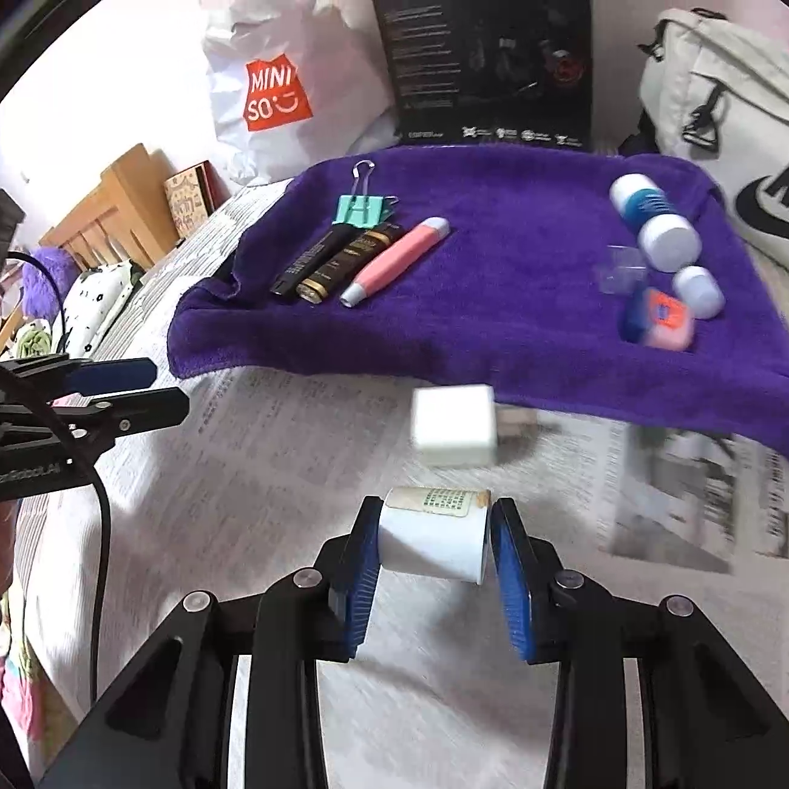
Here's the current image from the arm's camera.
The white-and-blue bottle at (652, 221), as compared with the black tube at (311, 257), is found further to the right in the image.
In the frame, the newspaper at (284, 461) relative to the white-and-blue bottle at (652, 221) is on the left.
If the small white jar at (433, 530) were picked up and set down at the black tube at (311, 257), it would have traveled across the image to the left.
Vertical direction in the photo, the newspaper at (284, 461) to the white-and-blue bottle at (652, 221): up.
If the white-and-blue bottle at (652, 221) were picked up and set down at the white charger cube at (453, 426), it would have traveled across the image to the left.
